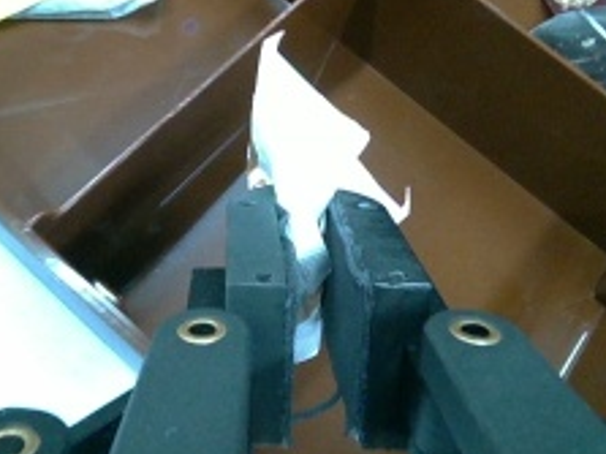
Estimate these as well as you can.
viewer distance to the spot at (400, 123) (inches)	7.8
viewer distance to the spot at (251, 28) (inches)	7.8
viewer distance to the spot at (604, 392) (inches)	6.4
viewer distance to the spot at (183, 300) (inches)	6.5
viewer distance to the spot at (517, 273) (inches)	7.5
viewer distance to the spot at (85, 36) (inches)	7.2
